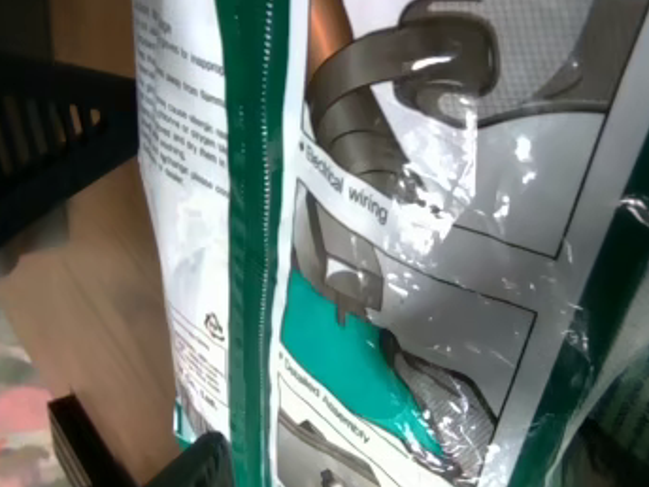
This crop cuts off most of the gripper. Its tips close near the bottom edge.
the package at [465, 67] range from camera:
71 mm.
the package at [465, 67] lateral displacement relative to the gripper:
Right: 10 mm.
